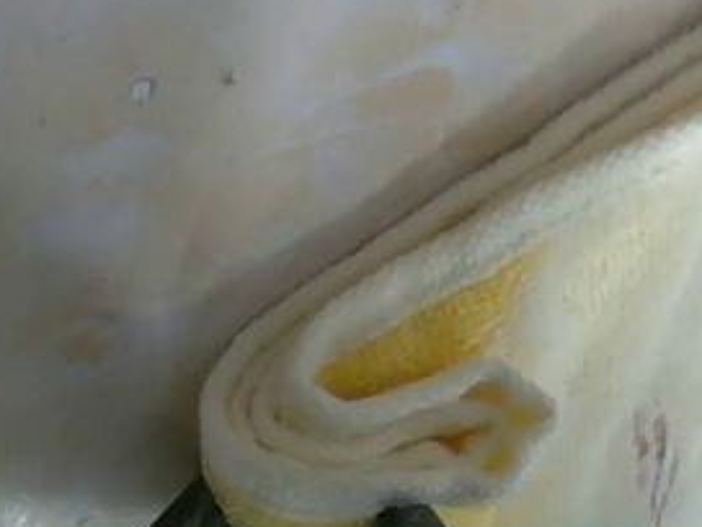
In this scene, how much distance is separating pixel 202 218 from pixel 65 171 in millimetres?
19

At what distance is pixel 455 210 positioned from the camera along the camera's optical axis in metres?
0.140

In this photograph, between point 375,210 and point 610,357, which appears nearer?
point 375,210

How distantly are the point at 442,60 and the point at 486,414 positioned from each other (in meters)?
0.044

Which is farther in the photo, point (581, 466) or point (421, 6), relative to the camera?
point (581, 466)

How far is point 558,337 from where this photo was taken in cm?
15.8

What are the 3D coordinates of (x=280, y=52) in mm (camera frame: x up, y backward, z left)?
(20, -110, 7)

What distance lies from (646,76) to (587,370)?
4.4 centimetres

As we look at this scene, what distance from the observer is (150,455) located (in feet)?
0.437

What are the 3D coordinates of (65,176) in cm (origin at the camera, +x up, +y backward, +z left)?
(0.8, -10.0, 2.6)

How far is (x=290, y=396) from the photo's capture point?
128 mm

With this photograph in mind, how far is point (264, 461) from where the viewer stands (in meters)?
0.126

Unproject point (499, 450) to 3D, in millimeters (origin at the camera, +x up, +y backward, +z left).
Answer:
(-24, -140, -18)

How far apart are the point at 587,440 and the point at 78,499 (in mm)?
88

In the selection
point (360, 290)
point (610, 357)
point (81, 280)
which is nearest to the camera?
point (81, 280)

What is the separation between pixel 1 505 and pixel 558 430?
8.8 cm

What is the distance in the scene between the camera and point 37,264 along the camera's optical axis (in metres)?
0.104

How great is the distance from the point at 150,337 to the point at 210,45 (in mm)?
34

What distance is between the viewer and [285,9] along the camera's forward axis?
4.20 inches

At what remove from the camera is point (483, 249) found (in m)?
0.139

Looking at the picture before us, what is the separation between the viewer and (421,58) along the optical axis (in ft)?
0.407

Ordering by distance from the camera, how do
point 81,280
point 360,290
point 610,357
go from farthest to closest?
point 610,357 → point 360,290 → point 81,280
